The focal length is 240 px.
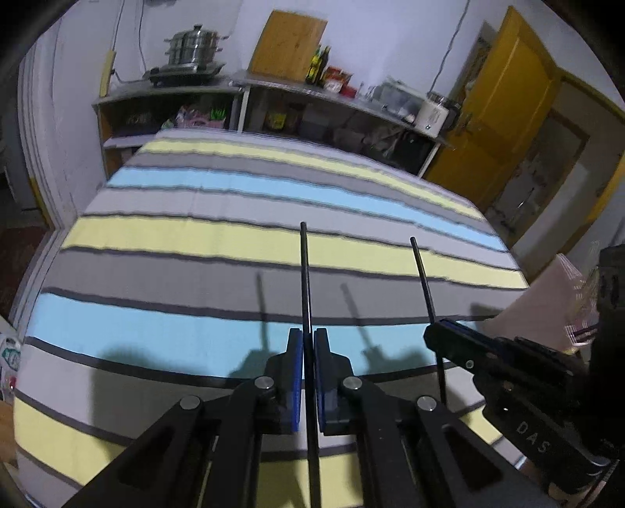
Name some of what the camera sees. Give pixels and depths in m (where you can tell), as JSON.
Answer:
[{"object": "striped tablecloth", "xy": [195, 234], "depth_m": 0.210}, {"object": "thin black chopstick", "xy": [306, 281]}, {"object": "wooden cutting board", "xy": [287, 45]}, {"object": "pink container", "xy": [547, 305]}, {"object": "yellow door", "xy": [504, 105]}, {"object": "steel steamer pot", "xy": [193, 45]}]

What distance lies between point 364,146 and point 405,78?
1.934 feet

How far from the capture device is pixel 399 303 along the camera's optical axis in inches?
9.02

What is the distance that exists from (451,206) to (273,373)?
0.533 metres

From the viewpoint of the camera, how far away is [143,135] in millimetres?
810

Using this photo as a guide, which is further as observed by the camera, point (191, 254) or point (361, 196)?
point (361, 196)

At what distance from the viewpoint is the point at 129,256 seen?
0.566 feet

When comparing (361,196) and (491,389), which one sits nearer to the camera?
(491,389)

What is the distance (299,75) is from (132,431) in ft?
4.885

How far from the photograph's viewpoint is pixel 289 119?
3.834ft

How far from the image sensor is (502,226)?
8.731 feet

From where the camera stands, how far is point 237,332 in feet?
0.549

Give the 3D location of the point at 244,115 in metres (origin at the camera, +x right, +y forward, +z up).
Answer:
(-0.286, 0.862, 0.692)

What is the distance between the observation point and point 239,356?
0.515 ft

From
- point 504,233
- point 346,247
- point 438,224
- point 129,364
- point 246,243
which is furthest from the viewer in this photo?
point 504,233

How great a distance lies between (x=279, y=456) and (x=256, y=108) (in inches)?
55.26

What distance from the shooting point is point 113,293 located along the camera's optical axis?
148 mm

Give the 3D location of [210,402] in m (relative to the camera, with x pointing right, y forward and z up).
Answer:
(-0.035, 0.070, -0.045)
